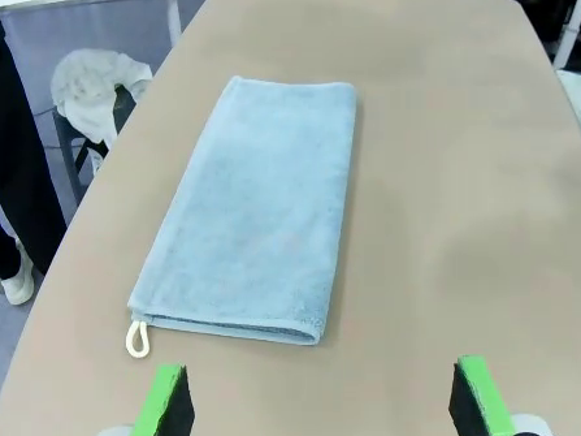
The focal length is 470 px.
How far does the spot at pixel <359, 152> lie from the point of view of this shot (cm)? Roughly is fine.
Its depth is about 53 centimetres.

How far does the spot at pixel <238, 272> lie from the point of view of this shot (cm)? Roughly is fine.
Its depth is about 42 centimetres.

How far does the spot at pixel <478, 31> lie from the point of view of this shot (cm)? Roughly is fine.
Its depth is about 72 centimetres.

How far does the spot at pixel <317, 372> lie from the point of view of this shot (cm)? Roughly is fine.
Its depth is about 36 centimetres.

How far does the spot at pixel <233, 30> lie from the point of view of this shot (cm)? Roughly is fine.
Its depth is about 72 centimetres.

How far does the spot at pixel <130, 402> lie from the point of view of this shot (cm)? Roughly is fine.
Its depth is about 35 centimetres.

Distance of the spot at pixel <163, 203> from camera < 30 centimetres? Answer yes or no.
No

